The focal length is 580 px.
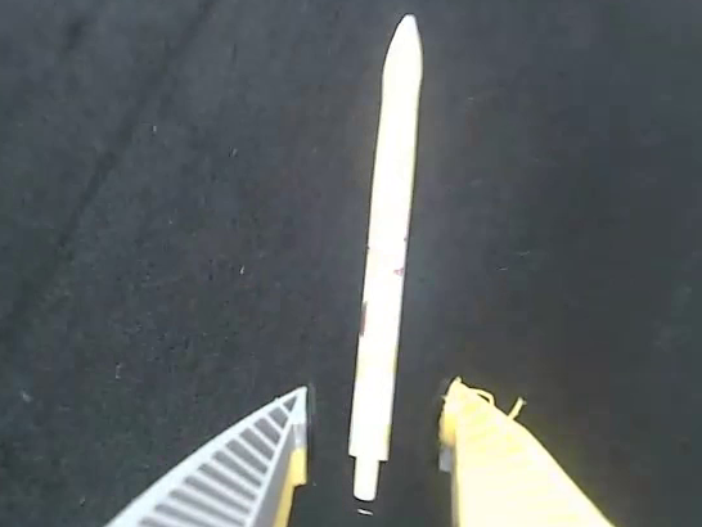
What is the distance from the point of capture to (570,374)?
18.6cm

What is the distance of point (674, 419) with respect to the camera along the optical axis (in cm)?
19.5

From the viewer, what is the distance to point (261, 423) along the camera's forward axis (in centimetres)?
11.6

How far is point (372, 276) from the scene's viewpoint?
0.549ft

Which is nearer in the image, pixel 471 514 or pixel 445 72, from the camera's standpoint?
pixel 471 514

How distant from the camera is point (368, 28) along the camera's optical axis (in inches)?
6.63

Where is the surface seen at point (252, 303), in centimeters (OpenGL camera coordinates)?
(-2.8, -1.1, -16.3)

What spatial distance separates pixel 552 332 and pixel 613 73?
0.276 feet

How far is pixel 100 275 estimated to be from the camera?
154 mm

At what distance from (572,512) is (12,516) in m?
0.14

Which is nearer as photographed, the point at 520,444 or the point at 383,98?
the point at 520,444

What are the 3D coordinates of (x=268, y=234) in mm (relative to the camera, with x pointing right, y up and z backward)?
(-23, 8, -164)

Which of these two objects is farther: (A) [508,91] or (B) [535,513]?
(A) [508,91]

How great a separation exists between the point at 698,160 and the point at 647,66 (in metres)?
0.04

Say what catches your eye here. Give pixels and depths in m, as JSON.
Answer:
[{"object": "black table", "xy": [106, 153], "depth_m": 0.154}]

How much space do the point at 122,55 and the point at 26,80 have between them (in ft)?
0.08

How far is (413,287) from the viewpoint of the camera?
17.3cm

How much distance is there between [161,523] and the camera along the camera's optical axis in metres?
0.09
